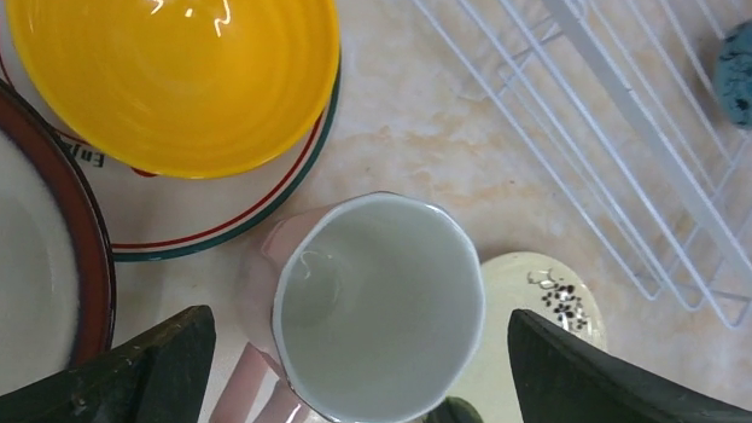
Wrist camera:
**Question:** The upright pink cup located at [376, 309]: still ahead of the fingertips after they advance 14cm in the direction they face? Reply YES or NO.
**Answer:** NO.

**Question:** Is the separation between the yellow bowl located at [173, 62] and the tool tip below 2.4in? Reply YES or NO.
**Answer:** NO.

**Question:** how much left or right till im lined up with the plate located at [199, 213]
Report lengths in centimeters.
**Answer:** From here, 7.7cm left.

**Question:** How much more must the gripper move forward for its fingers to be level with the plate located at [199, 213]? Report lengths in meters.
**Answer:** Approx. 0.097m.

